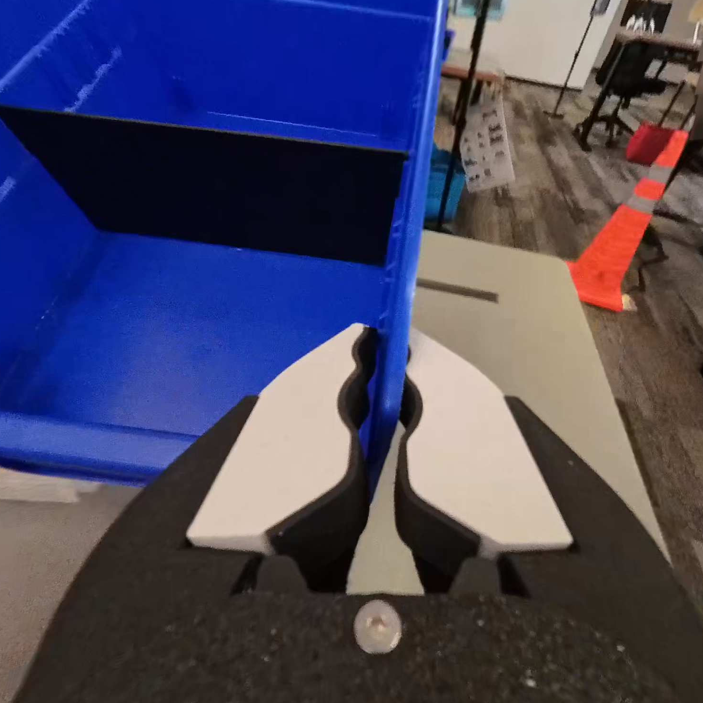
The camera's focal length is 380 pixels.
camera range to the orange cone at (627, 231) (inches):
62.0
camera range to the grey table at (518, 349) (inches):
19.1
camera range to point (462, 166) (inches):
89.1
camera range to point (355, 645) (inches):
1.8
